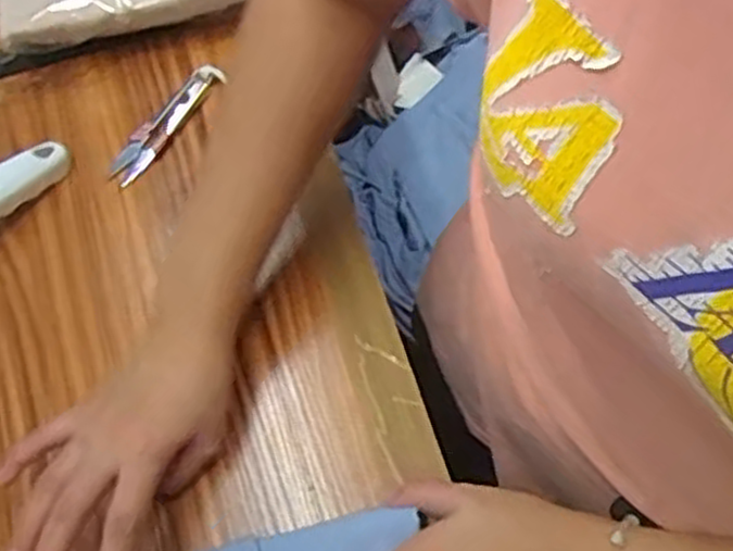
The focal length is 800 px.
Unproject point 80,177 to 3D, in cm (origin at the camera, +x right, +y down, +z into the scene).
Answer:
(-19.5, -6.7, 57.0)

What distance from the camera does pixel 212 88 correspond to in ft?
1.931

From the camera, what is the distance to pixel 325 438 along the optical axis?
1.574ft

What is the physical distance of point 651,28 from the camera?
0.210m

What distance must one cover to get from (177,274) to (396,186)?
0.506m

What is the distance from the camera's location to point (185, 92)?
590 mm

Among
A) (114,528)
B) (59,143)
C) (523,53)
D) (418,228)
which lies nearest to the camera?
(523,53)

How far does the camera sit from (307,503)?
459mm

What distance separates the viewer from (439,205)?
0.929m

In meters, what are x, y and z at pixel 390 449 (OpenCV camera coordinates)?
(0.015, 0.102, 0.469)

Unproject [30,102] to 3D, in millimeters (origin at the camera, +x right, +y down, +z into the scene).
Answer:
(-244, -126, 611)

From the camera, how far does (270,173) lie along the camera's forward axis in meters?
0.450

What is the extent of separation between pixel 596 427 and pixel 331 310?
0.203m

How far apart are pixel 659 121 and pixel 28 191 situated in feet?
1.490

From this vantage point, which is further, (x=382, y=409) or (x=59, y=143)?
(x=59, y=143)

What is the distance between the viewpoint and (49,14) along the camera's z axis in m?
0.562

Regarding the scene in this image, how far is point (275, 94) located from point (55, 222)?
211 millimetres

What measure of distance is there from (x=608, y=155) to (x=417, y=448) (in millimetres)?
273

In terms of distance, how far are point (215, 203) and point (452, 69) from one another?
0.582 metres

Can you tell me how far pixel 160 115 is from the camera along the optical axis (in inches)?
23.02

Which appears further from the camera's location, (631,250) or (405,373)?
(405,373)

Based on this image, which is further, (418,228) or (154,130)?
(418,228)

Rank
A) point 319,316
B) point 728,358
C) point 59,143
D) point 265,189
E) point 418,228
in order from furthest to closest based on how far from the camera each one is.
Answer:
point 418,228
point 59,143
point 319,316
point 265,189
point 728,358
